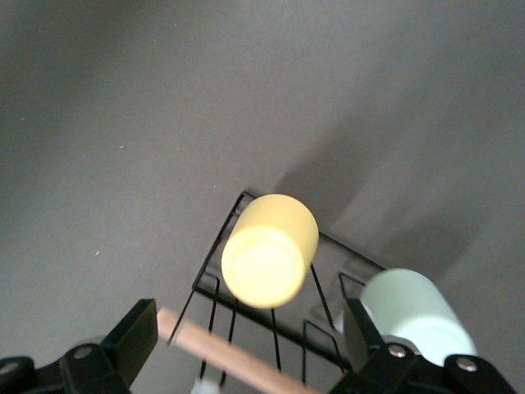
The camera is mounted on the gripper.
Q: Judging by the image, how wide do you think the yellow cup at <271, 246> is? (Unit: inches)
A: roughly 2.2 in
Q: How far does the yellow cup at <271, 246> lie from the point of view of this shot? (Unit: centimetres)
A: roughly 20.6 cm
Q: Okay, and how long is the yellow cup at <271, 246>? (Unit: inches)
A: roughly 3.5 in
